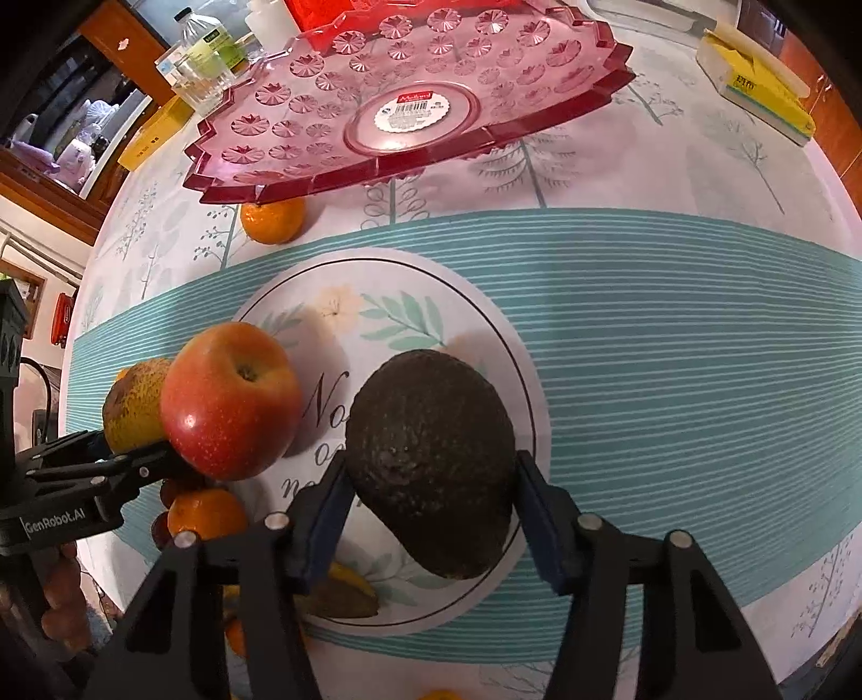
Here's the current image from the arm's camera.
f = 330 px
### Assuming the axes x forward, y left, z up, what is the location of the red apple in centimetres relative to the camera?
(10.6, 7.5, -1.0)

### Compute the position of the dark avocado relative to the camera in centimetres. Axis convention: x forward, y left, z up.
(9.0, 0.1, -1.6)

